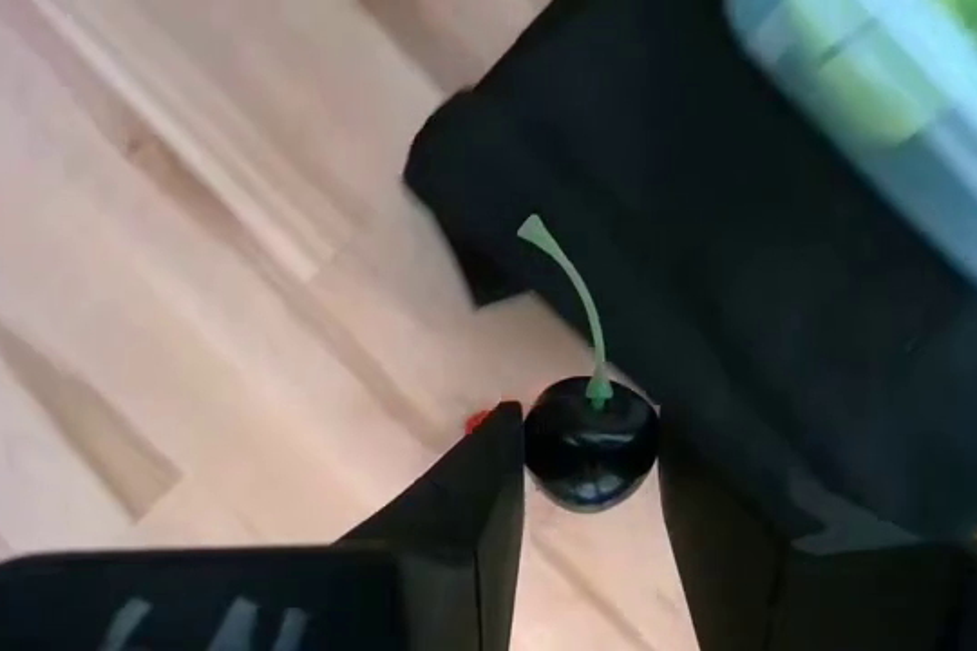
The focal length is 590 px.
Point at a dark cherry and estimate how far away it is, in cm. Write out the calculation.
Position in the image: (588, 443)
Edge pixels: (591, 377), (591, 512)
Size in pixels = 512 - 377 = 135 px
Real size ~ 2.3 cm
Distance from the camera = focal length * real size / size in pixels = 590 * 2.3 / 135 = 10.1 cm
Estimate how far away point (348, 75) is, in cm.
21.4
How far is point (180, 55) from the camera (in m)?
0.216
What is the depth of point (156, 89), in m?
0.218
